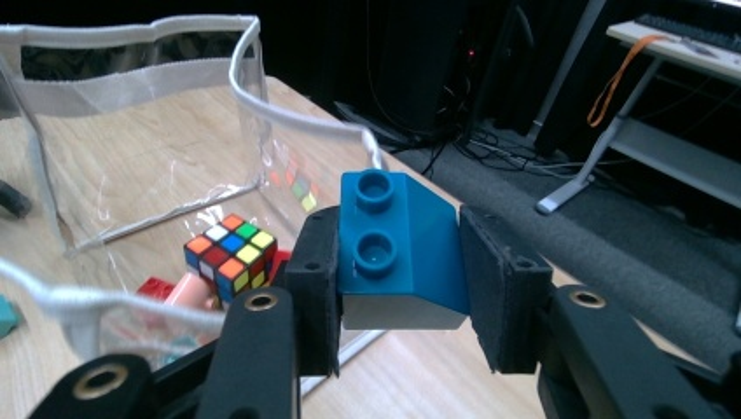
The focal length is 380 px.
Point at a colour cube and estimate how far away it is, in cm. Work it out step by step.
Position in the image: (229, 254)
Edges: (203, 277), (270, 235)
Span in the image = sqrt((270 - 203)^2 + (277 - 235)^2) = 79 px
Real span ≈ 6.3 cm
Depth = focal length * real span / span in the image = 380 * 6.3 / 79 = 30.3 cm
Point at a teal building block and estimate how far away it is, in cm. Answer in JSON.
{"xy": [387, 213], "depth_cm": 8.2}
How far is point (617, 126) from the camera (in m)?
1.653
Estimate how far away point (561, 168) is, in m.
1.962
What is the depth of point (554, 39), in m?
1.947
